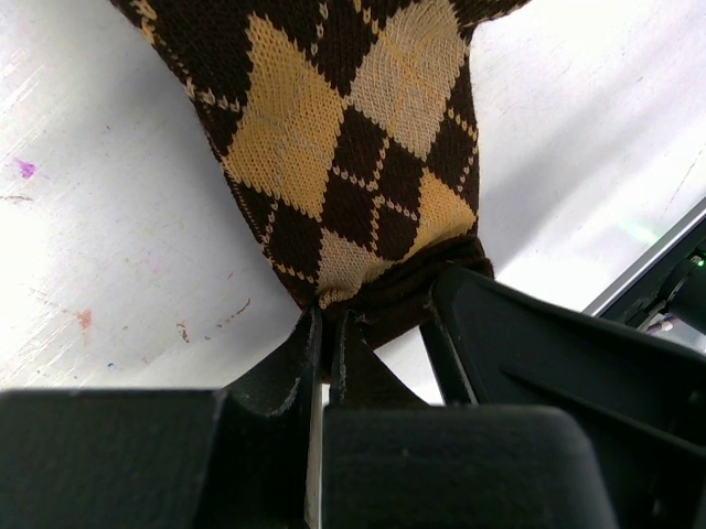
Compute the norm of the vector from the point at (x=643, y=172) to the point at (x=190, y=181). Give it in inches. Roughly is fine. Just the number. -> 9
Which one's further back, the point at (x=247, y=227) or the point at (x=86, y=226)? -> point at (x=247, y=227)
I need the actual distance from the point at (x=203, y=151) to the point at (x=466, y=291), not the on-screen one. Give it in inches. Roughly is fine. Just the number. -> 3
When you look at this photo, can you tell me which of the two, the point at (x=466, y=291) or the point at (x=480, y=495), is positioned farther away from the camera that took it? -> point at (x=466, y=291)
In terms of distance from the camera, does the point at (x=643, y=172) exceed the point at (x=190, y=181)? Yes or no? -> yes
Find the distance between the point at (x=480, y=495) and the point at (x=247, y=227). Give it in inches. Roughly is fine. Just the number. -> 4
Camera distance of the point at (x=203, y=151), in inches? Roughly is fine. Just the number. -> 4
